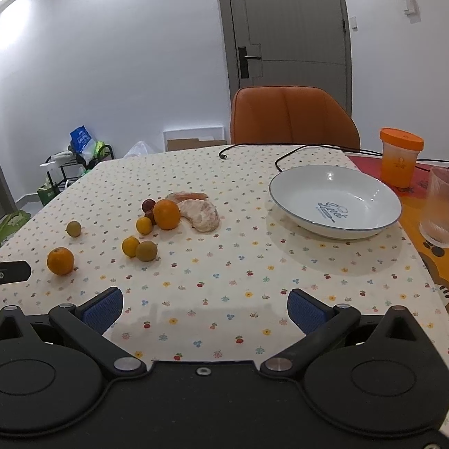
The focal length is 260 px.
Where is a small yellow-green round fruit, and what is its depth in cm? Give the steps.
Location: (147, 251)
Edges: (135, 251), (157, 251)
Apparent span = 157 - 135 = 22 px
Actual span ≈ 2.8 cm
Depth = focal length · actual span / apparent span = 260 · 2.8 / 22 = 33.1 cm
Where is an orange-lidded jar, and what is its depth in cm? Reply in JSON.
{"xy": [402, 147], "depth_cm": 37.5}
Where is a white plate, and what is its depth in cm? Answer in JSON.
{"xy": [333, 201], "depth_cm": 38.7}
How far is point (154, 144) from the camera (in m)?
1.959
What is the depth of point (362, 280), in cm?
25.2
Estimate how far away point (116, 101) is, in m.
1.790
